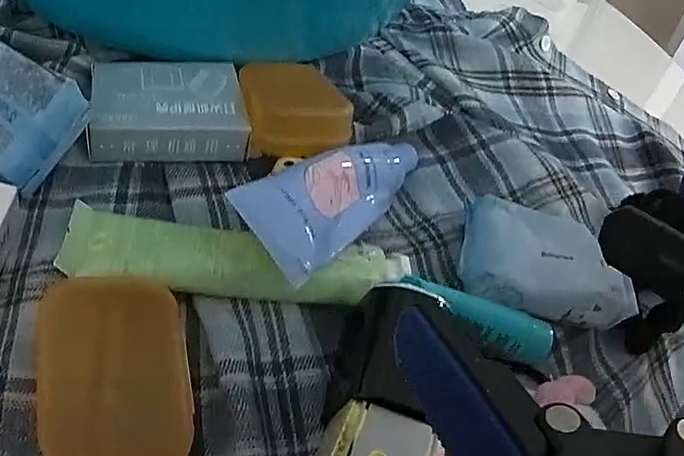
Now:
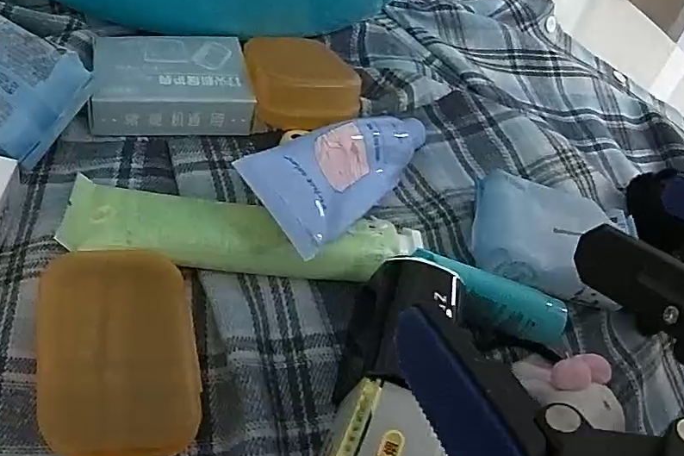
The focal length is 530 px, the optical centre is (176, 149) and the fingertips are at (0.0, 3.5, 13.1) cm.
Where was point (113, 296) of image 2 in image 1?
[110, 319]
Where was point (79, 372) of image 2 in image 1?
[77, 392]
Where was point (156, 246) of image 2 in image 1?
[151, 272]
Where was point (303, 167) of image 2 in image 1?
[293, 197]
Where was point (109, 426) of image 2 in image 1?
[106, 444]
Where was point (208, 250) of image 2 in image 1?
[202, 275]
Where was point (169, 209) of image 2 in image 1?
[164, 235]
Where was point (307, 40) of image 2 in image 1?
[302, 66]
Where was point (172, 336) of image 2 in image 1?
[166, 358]
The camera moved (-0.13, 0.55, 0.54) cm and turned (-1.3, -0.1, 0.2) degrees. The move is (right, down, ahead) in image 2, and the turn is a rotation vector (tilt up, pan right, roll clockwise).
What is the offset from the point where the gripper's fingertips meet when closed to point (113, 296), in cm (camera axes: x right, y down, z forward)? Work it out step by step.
Same point in image 1: (110, 319)
Lens distortion: too large to triangulate
Estimated depth: about 14.2 cm
Right of the camera = (x - centre x) * depth / focal length = (113 - 176) * 14.2 / 530 = -1.7 cm
Down from the camera = (y - centre y) * depth / focal length = (296 - 149) * 14.2 / 530 = 3.9 cm
From the fingertips = (right, down, depth) - fingertips = (-1.7, 3.9, 14.2) - (0.0, 3.5, 13.1) = (-1.7, 0.4, 1.1) cm
Would the fingertips close on that exact spot? maybe
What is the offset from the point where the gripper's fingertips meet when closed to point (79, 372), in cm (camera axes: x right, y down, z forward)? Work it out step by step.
Same point in image 1: (77, 392)
Lens distortion: too large to triangulate
Estimated depth: about 12.5 cm
Right of the camera: about -2.5 cm
Down from the camera: about 5.7 cm
From the fingertips = (right, down, depth) - fingertips = (-2.5, 5.7, 12.5) - (0.0, 3.5, 13.1) = (-2.5, 2.2, -0.6) cm
Would the fingertips close on that exact spot? no
